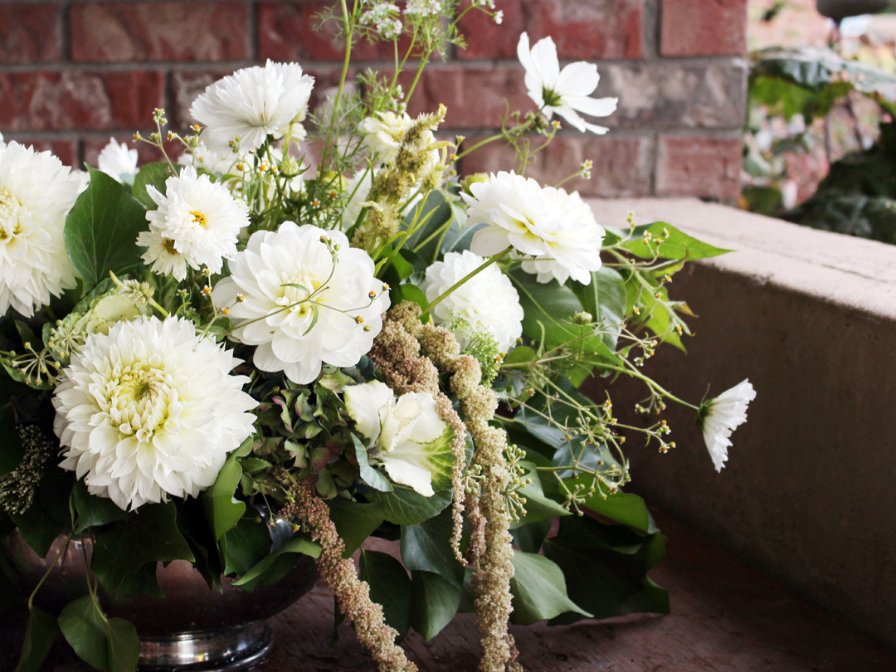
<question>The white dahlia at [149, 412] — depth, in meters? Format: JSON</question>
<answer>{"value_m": 0.652}</answer>
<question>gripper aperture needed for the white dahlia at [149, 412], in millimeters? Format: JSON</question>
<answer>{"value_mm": 106}</answer>
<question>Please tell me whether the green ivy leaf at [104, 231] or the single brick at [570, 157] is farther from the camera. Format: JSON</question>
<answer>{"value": "single brick"}</answer>
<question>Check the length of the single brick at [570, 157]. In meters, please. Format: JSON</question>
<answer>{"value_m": 0.207}</answer>
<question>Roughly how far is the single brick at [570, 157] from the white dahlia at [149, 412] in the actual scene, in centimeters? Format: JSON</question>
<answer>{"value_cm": 78.4}</answer>
